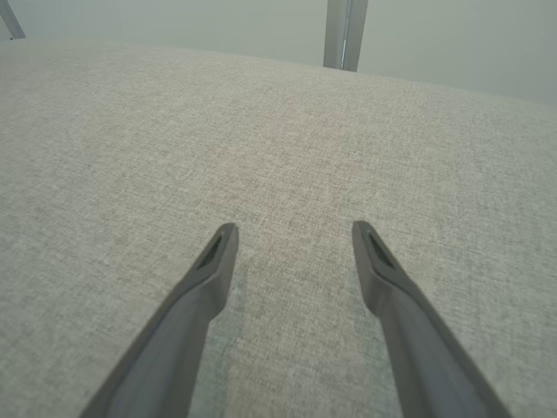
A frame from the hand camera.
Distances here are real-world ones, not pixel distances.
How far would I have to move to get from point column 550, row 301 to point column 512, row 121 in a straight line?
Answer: 15.5 cm
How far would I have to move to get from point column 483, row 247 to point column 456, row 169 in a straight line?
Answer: 5.5 cm
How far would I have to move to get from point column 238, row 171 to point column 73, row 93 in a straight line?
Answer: 18.5 cm
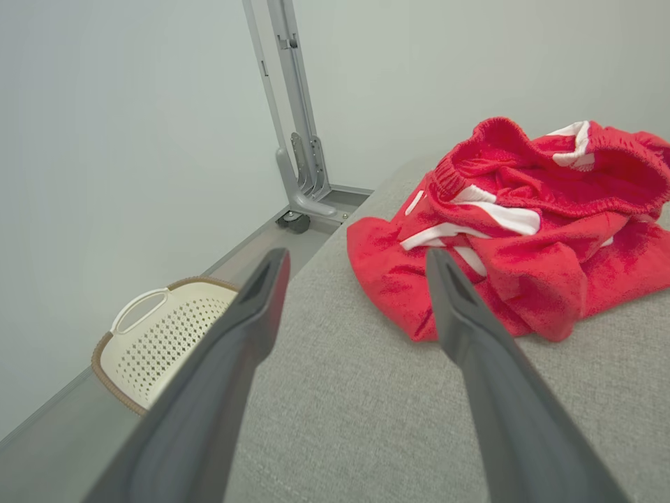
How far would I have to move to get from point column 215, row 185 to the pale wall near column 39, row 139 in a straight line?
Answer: 32.3 cm
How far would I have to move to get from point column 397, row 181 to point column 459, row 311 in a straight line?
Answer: 37.6 cm
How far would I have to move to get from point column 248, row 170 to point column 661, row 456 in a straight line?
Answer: 83.6 cm
